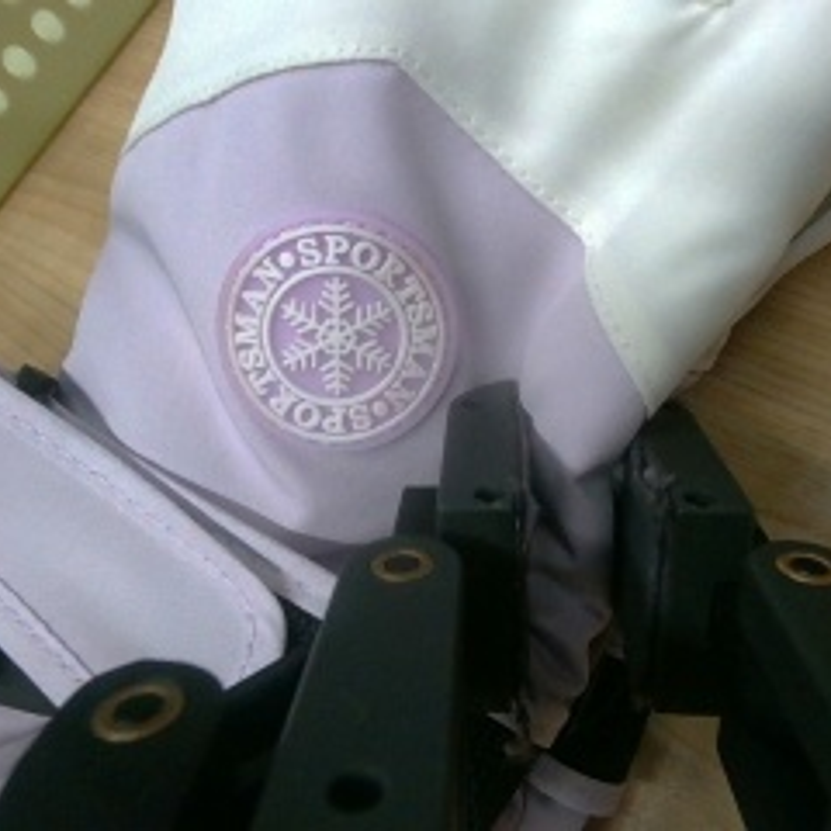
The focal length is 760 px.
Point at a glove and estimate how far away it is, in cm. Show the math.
Position in the image: (455, 199)
Edges: (152, 85), (643, 417)
Size in the image = √((643 − 152)² + (417 − 85)²) = 593 px
Real size ≈ 7.6 cm
Depth = focal length × real size ÷ size in the image = 760 × 7.6 ÷ 593 = 9.7 cm
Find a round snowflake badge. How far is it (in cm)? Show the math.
Position in the image: (334, 302)
Edges: (226, 332), (444, 332)
Size in the image = 444 − 226 = 218 px
Real size ≈ 2.7 cm
Depth = focal length × real size ÷ size in the image = 760 × 2.7 ÷ 218 = 9.4 cm
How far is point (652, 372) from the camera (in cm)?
9.0
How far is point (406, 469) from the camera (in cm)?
9.7
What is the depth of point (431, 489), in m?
0.093
